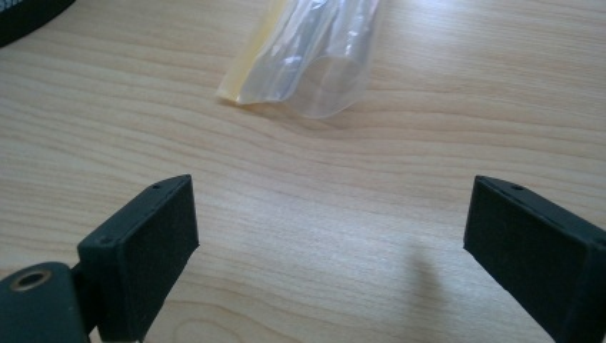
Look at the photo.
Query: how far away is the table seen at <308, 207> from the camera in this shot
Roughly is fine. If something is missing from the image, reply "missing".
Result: 129 mm
